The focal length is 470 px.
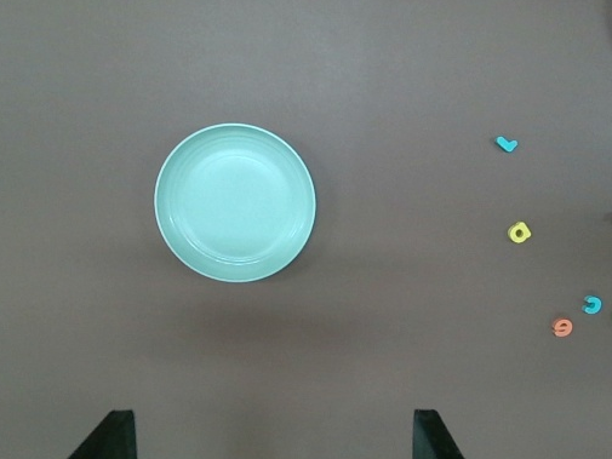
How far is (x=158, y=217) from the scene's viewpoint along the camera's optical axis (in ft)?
1.887

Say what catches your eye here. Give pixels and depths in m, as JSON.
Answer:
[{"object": "green plate", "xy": [235, 204], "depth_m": 0.602}]

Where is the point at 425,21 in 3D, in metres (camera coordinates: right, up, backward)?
(0.145, 0.252, -0.573)

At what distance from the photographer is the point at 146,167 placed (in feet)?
1.944

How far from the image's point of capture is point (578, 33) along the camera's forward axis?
583mm

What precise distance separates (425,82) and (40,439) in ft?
2.362

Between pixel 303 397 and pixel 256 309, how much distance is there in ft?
0.489

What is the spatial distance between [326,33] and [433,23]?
0.130 m

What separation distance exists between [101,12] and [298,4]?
233 millimetres

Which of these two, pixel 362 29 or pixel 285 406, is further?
pixel 285 406

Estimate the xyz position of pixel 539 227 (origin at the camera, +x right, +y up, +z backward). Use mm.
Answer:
(314, 3, -629)

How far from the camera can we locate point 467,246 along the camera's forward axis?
63.0 cm

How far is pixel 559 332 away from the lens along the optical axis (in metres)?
0.657

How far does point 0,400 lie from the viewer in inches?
25.37

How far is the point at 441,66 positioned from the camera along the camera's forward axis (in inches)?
22.99

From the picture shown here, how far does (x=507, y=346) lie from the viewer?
2.168 ft

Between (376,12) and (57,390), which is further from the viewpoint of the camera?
(57,390)
